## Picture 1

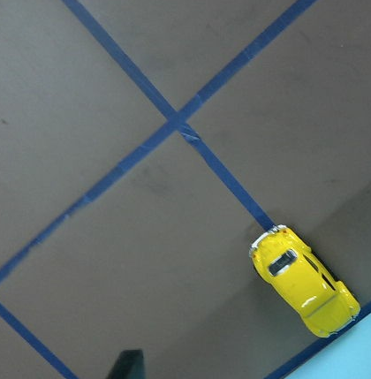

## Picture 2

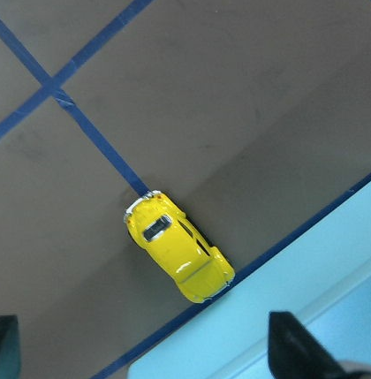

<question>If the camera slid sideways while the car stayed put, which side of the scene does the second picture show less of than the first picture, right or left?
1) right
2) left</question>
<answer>2</answer>
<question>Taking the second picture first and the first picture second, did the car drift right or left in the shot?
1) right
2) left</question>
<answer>1</answer>
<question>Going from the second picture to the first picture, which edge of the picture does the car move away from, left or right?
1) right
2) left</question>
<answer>2</answer>
